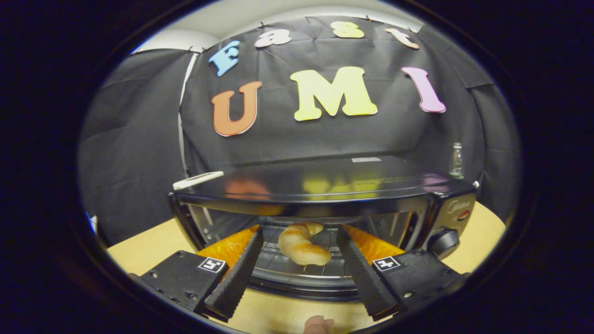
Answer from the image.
Between the spot at pixel (192, 135) and the spot at pixel (331, 64), the one lying at greater depth is the spot at pixel (192, 135).
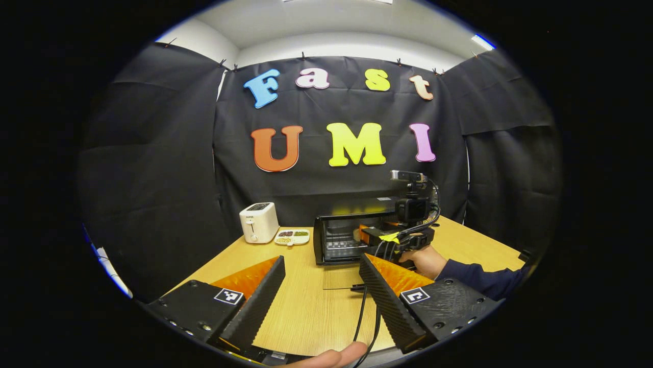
Between the spot at pixel (260, 138) and the spot at pixel (413, 214), the one lying at greater depth is the spot at pixel (260, 138).
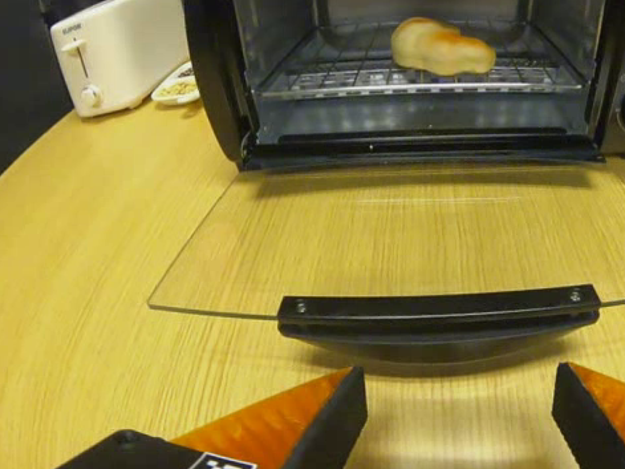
Between the spot at pixel (222, 374) and the spot at pixel (350, 467), the one lying at greater depth is the spot at pixel (222, 374).
